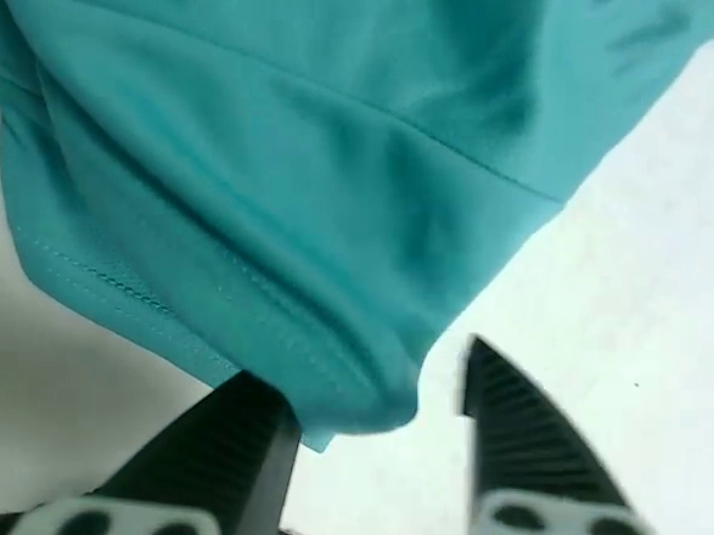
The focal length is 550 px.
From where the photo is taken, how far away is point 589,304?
6.38 inches

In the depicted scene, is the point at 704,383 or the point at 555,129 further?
the point at 704,383

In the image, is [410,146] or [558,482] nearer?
[558,482]

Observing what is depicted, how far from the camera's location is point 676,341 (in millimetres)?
166

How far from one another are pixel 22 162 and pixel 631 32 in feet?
0.505

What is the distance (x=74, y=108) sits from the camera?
0.431 feet

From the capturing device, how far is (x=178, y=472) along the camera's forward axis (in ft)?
0.287

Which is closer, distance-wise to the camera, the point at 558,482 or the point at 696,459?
the point at 558,482

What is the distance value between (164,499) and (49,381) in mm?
106

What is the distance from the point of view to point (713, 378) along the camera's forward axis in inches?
6.71

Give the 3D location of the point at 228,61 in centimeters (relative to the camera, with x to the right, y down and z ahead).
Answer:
(-3.1, -4.9, 13.1)

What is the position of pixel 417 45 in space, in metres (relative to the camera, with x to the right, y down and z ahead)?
(0.015, -0.054, 0.134)

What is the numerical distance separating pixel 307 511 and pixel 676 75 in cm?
17.0

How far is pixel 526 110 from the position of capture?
0.132m

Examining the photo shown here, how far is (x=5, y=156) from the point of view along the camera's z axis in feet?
0.468

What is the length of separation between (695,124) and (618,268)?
0.043 meters

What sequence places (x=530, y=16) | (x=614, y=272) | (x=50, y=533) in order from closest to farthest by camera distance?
(x=50, y=533), (x=530, y=16), (x=614, y=272)

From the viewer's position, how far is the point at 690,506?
7.33 inches

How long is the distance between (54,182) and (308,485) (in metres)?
0.119

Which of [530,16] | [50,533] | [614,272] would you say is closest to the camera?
[50,533]

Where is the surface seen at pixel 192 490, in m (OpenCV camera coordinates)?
(-0.025, 0.034, 0.084)

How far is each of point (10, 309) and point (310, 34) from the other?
11.5cm

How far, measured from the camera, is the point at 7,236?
0.152 metres
